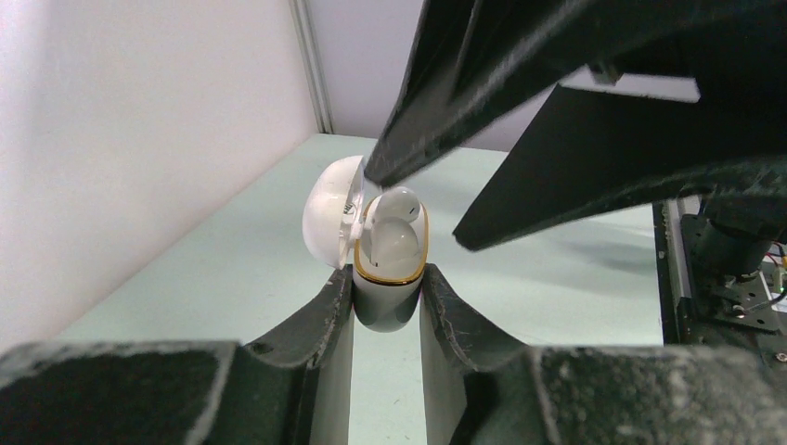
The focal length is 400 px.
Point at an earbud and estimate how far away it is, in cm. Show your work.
Location: (397, 204)
Endpoints: (376, 205), (419, 204)
Size in the image = sqrt((419 - 376)**2 + (205 - 204)**2) = 43 px
Real size ~ 1.3 cm
Distance from the camera = focal length * real size / size in the image = 400 * 1.3 / 43 = 12.1 cm
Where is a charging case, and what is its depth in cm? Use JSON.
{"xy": [337, 224], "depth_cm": 11.5}
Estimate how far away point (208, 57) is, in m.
0.680
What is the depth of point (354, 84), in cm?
91.8
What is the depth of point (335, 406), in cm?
8.4
